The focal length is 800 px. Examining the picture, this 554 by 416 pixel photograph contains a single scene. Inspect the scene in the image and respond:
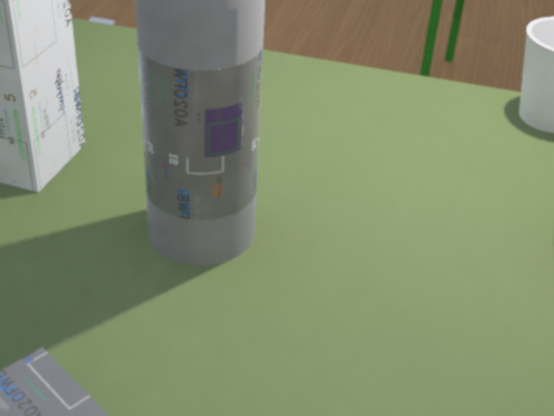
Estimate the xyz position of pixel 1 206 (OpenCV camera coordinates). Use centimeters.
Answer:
(-20.1, -0.1, 58.8)

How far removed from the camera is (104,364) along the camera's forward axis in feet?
1.567

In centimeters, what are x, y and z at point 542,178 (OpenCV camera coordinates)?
(21.5, -2.4, 65.1)

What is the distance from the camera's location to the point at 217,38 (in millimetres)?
446

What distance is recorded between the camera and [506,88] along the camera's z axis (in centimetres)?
249.9

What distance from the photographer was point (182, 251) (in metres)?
0.543

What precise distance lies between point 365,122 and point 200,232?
0.234 metres

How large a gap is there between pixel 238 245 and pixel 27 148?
170mm

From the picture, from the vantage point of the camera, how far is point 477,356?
49.8cm

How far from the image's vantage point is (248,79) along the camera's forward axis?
0.477m

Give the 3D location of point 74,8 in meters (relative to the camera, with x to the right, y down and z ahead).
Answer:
(-0.712, -0.702, 2.801)

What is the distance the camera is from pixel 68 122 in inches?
24.47

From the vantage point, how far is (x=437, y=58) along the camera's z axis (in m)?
2.633

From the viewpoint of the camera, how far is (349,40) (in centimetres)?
270.5
